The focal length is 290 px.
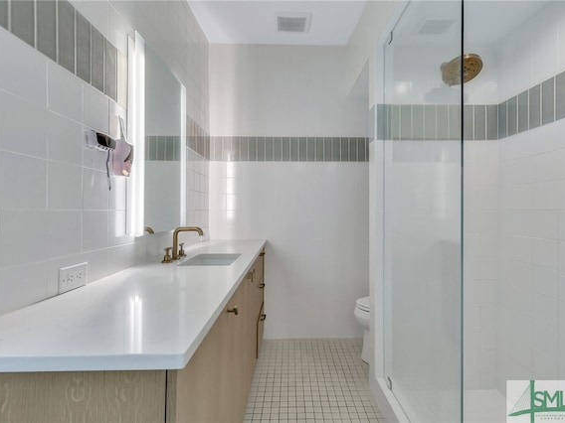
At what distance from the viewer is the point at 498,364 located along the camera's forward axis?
6.50 ft

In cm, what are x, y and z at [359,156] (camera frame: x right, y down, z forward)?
(73, -52, 276)

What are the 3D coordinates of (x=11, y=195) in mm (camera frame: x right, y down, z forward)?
(-758, -46, 845)

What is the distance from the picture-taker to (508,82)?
1.93 metres

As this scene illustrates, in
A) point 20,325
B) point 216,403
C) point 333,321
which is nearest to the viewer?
point 20,325

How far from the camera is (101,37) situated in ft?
4.09

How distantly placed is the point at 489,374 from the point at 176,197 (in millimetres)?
2493

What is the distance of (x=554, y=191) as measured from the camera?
5.21 ft

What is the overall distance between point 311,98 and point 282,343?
7.53 feet

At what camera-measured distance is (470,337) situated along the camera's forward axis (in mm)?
2035

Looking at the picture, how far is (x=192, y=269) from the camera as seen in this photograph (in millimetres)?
1488

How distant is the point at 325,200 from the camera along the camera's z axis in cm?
277

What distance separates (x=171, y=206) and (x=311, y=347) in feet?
5.64

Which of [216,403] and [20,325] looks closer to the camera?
[20,325]

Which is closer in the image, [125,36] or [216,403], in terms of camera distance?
[216,403]

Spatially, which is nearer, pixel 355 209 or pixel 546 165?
pixel 546 165

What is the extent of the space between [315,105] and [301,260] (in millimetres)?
1475

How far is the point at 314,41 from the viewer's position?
2.68 metres

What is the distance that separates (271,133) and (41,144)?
2.02m

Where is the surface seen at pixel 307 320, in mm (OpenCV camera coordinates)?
(243, 1025, 2760)

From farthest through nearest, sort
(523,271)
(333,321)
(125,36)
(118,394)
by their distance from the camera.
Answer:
(333,321), (523,271), (125,36), (118,394)

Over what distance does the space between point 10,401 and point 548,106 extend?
2.53 meters

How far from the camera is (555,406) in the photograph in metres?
1.50
